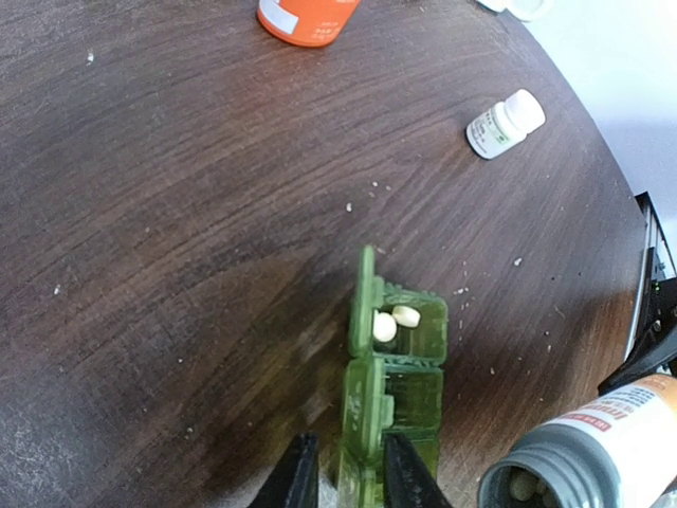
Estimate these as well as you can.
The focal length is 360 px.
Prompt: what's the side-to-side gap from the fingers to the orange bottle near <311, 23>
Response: left by 2.2 centimetres

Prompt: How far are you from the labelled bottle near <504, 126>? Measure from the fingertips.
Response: 20.0 centimetres

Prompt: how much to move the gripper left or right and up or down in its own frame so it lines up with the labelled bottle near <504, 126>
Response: right by 9.5 centimetres / up by 8.4 centimetres

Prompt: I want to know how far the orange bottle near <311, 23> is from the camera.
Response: 16.2 centimetres

